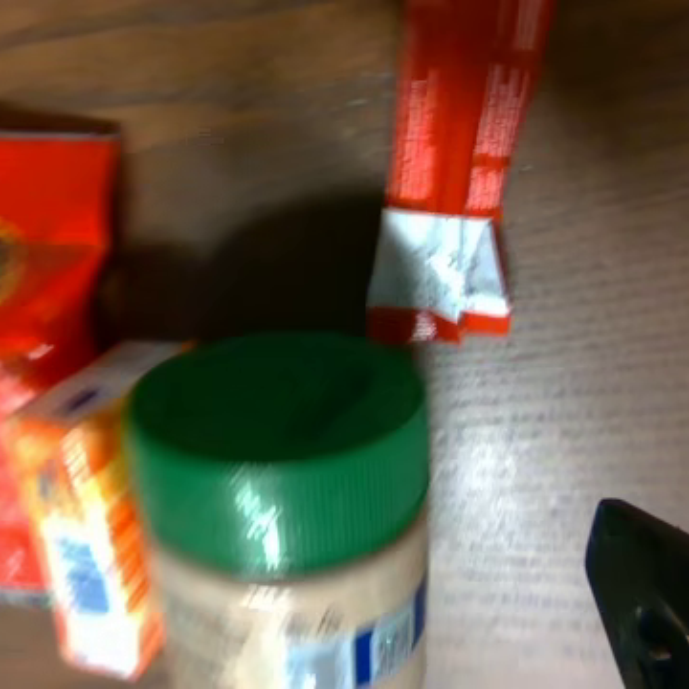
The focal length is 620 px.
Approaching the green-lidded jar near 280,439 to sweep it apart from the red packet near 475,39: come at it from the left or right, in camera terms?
Right
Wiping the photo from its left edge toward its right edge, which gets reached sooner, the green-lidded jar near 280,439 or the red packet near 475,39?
The green-lidded jar
